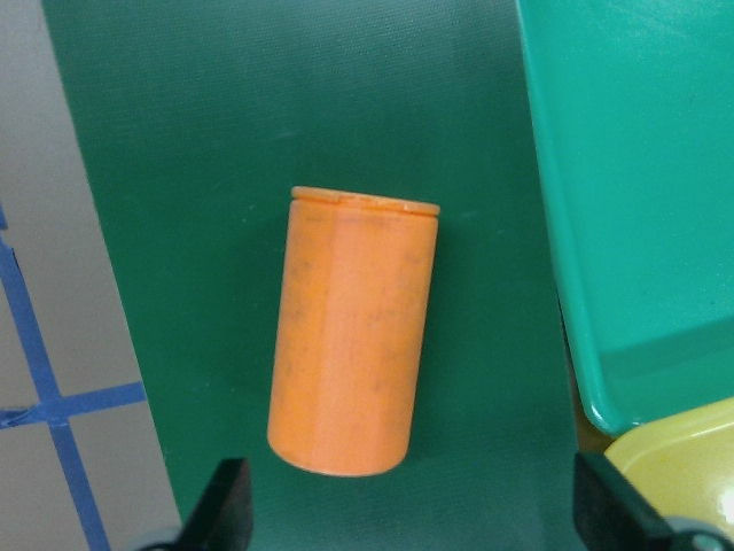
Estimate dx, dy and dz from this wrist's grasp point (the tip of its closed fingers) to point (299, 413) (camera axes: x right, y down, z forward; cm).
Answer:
(-3.2, -1.8, -0.5)

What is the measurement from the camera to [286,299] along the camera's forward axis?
0.516 feet

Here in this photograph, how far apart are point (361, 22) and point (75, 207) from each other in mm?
157

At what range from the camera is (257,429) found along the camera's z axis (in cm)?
18.7

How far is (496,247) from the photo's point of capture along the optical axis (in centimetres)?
18.4

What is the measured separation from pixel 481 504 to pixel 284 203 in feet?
0.43

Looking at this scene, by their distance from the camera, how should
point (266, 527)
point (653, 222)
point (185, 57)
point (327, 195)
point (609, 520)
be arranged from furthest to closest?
point (653, 222)
point (266, 527)
point (185, 57)
point (327, 195)
point (609, 520)

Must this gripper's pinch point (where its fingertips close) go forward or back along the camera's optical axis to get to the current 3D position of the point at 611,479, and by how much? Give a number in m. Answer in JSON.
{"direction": "back", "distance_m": 0.034}

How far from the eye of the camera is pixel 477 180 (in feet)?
0.59

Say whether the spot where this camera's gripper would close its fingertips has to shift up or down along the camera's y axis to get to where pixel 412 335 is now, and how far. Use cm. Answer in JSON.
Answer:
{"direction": "up", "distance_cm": 4.0}

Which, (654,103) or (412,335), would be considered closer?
(412,335)

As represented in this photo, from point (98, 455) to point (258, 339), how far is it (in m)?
0.14

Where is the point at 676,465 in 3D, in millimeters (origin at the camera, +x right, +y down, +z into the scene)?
(161, 100, 279)

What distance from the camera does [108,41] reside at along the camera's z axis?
166mm

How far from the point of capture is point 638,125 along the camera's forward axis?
0.822 feet

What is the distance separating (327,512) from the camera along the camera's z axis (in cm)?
19.4

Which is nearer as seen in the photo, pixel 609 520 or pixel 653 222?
pixel 609 520

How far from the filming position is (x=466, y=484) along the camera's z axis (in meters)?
0.20

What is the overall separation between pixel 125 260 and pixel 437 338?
0.355 ft

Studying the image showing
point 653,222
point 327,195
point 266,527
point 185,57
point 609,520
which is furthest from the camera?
point 653,222

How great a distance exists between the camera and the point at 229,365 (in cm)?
18.3

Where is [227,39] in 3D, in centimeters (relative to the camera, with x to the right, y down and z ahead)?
(-4.5, -7.4, 16.8)

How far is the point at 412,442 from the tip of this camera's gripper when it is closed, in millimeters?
33

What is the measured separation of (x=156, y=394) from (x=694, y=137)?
26.1cm

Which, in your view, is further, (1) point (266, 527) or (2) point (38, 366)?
(2) point (38, 366)

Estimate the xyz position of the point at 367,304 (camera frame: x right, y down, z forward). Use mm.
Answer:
(-1, 8, 148)

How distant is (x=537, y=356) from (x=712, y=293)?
137 millimetres
